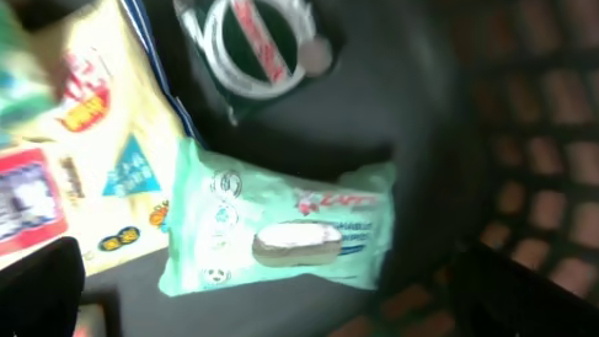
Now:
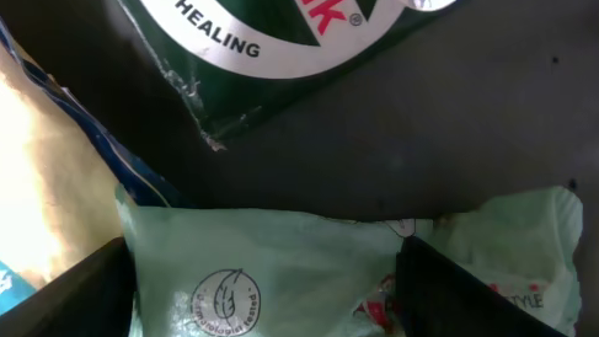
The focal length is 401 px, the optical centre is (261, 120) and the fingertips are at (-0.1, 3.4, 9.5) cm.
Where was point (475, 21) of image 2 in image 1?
[337, 81]
